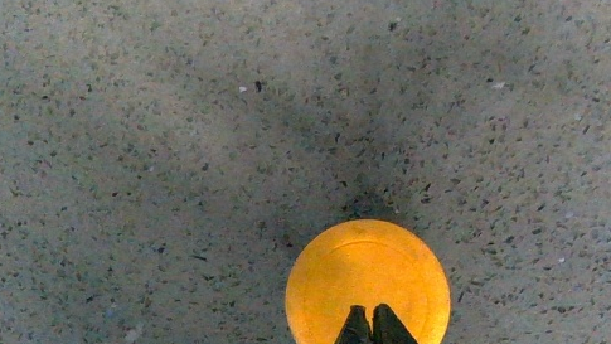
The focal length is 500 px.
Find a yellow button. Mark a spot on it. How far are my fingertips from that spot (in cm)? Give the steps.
Where the fingertips would meet: at (369, 320), depth ≈ 10.0 cm
Yellow button: at (368, 263), depth ≈ 11.0 cm
Forward = object depth − fingertip depth = 11.0 − 10.0 = 1.0 cm
Right of the fingertips ≈ 0.0 cm
Down from the fingertips ≈ -1.0 cm
Distance = √(forward² + right² + down²) = √(1.0² + 0.0² + (-1.0)²) = 1.4 cm
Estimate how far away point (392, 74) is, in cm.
18.7
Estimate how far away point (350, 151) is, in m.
0.186
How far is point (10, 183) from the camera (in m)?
0.199
